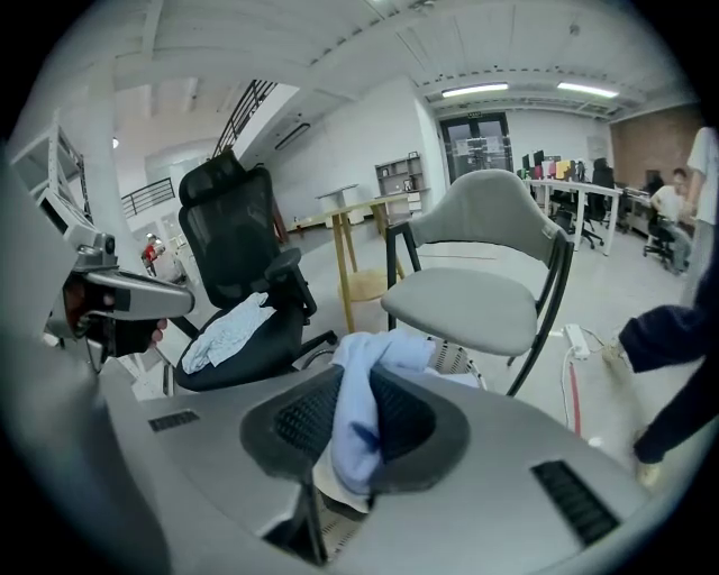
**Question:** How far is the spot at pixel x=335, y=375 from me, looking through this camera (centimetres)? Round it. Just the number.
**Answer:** 9

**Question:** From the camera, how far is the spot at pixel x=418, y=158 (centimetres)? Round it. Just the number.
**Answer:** 231

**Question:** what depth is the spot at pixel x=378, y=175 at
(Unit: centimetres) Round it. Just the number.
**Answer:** 280

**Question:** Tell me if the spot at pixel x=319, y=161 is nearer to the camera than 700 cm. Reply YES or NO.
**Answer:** YES

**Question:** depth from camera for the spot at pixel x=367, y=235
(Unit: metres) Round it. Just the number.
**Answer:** 2.88

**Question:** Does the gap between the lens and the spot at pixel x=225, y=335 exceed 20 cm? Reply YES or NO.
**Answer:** YES

